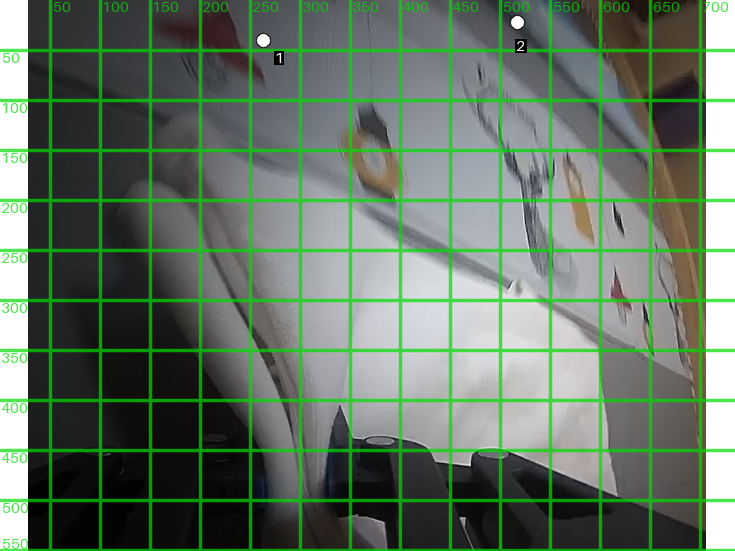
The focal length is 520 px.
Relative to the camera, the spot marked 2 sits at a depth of 74 centimeters.
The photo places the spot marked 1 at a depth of 33 centimeters.
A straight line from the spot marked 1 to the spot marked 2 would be 57 centimeters long.
